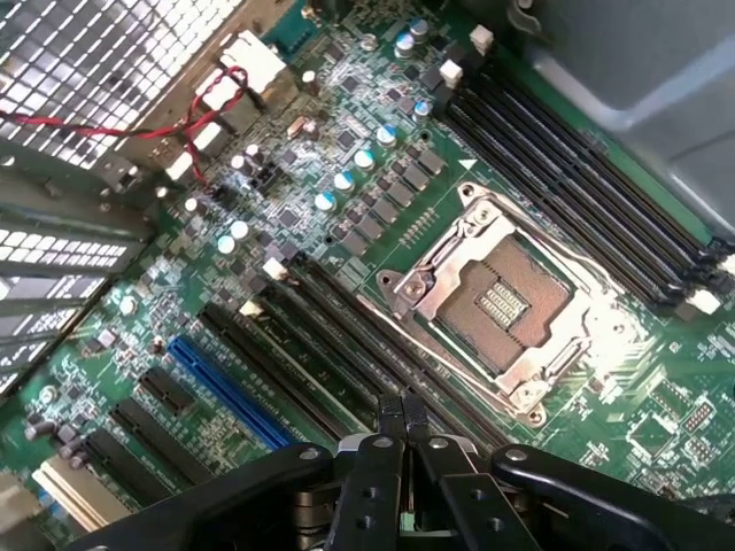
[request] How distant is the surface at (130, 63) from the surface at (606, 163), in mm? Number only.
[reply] 199
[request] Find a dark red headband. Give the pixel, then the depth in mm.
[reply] dark red headband not visible
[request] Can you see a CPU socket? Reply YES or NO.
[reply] YES
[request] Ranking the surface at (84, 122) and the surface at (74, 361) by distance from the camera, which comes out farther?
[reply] surface at (74, 361)
